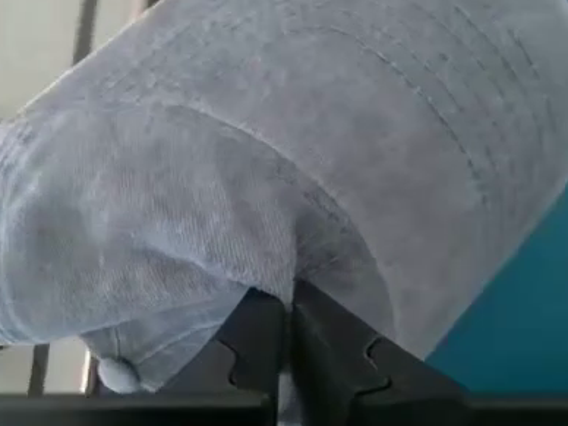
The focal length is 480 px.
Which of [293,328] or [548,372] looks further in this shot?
[548,372]

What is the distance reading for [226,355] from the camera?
68 mm

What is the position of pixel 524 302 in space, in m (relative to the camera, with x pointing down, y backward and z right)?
(0.039, -0.212, 0.103)

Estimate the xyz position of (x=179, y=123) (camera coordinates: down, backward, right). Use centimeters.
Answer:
(-2.1, -11.0, -2.5)

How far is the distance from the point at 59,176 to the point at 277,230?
0.175 ft

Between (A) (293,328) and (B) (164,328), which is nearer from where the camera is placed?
(A) (293,328)

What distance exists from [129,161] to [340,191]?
2.02 inches

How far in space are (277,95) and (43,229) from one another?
0.064m

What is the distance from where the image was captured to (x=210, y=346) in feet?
0.235

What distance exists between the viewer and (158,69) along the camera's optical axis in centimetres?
11.4

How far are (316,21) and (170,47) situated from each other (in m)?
0.037

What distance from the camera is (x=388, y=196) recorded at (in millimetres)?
126

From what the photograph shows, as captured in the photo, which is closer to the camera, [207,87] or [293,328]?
[293,328]

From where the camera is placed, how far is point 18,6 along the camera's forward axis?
1.781m

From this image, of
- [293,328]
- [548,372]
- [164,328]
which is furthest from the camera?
[548,372]

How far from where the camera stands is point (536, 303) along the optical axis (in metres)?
0.210

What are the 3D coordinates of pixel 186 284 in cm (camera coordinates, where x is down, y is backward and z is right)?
(1.6, -10.5, -2.2)

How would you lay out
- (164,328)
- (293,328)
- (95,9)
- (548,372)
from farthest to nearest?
(95,9), (548,372), (164,328), (293,328)

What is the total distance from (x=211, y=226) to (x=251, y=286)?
0.050 ft

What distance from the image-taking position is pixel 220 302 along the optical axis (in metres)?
0.105

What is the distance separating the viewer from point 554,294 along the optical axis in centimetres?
20.7

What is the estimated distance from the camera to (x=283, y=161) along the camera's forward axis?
113mm

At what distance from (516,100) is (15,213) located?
0.428 ft
